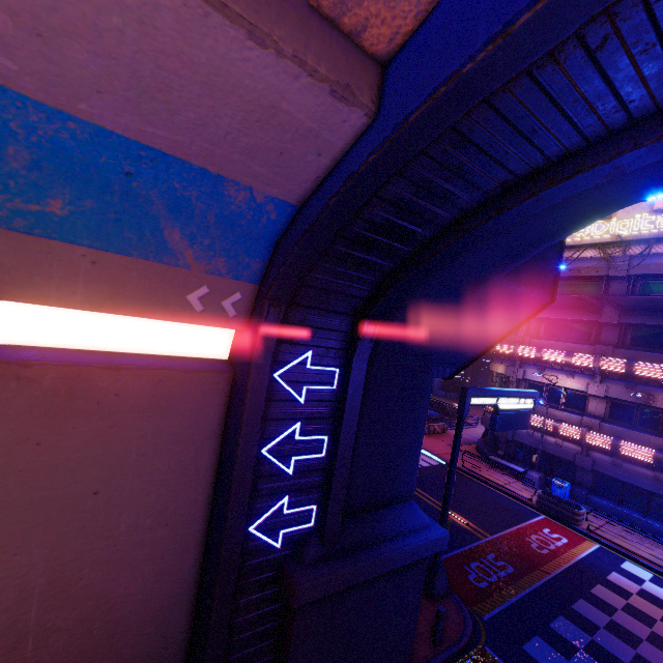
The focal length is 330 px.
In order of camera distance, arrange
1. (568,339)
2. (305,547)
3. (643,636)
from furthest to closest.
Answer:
(568,339), (643,636), (305,547)

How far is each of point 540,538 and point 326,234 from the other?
1984 cm

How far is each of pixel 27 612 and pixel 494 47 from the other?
8541mm

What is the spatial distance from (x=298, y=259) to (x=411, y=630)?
9.74 meters

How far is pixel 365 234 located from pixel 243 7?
2913mm

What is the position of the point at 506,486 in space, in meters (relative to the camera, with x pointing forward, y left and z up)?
(21.89, -11.53, -10.23)

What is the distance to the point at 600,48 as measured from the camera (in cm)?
266

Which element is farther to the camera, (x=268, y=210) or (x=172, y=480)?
(x=172, y=480)

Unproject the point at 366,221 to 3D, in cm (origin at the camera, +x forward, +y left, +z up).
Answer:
(475, -50, 158)

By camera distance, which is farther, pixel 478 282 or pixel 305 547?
pixel 478 282

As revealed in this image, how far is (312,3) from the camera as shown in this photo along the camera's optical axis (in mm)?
2873

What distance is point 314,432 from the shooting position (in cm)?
662

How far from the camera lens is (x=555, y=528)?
17781 mm

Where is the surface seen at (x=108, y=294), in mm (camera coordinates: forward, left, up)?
(4523, 3046, 502)

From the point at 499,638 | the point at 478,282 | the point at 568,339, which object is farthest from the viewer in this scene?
the point at 568,339

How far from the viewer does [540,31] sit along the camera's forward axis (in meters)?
2.29

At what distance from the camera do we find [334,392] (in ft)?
22.3

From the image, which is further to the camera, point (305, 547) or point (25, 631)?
point (305, 547)

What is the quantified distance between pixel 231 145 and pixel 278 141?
510 millimetres

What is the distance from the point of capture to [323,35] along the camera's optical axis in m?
2.98

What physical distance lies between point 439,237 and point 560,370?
23229 mm

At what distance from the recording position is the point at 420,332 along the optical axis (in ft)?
25.3

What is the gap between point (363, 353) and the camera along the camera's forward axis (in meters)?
6.75
